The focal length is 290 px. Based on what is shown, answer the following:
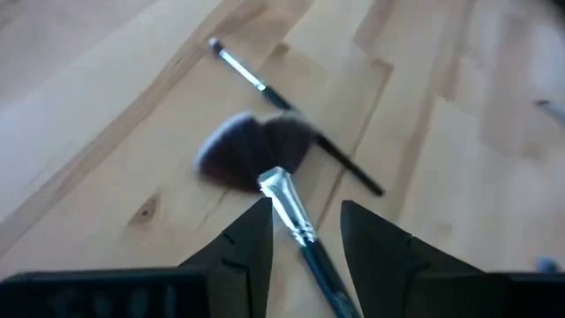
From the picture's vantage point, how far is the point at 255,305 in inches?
2.91

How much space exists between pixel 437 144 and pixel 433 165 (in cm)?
2.0

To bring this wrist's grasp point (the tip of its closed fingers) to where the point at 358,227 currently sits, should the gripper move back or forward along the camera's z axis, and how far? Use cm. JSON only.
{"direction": "back", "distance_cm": 2.4}

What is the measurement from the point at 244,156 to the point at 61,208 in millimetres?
91

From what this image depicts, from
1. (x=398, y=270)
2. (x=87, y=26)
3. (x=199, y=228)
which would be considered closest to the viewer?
(x=398, y=270)

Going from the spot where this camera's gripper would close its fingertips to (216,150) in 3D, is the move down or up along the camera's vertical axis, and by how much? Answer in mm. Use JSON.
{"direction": "up", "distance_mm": 25}

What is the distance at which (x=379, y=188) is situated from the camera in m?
0.183

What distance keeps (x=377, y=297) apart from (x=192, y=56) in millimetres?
177

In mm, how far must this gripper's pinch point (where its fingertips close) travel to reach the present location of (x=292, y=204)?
48

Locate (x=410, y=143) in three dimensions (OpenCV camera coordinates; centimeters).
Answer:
(9.1, -1.3, 20.7)

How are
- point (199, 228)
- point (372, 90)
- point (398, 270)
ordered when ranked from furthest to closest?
point (372, 90) → point (199, 228) → point (398, 270)

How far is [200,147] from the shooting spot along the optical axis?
0.538 ft

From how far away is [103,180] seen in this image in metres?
0.143

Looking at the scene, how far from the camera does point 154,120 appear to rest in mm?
164

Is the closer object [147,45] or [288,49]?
[147,45]

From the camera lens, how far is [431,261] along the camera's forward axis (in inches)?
2.48

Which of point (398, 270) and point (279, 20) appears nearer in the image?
point (398, 270)

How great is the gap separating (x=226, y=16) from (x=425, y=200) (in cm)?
19.3

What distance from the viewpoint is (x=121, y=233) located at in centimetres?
13.6

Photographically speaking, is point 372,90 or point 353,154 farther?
point 372,90

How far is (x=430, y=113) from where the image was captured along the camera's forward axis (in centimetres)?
22.6

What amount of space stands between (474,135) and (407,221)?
107mm

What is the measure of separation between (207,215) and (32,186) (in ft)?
0.271

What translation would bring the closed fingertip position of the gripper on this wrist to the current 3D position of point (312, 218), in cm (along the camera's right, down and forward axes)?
(0.5, 1.4, 5.5)

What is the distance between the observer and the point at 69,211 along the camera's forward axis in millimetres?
134

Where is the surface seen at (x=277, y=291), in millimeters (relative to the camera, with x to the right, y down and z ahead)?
(-4, 65, 144)

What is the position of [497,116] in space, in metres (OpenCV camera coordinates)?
(0.185, -0.040, 0.246)
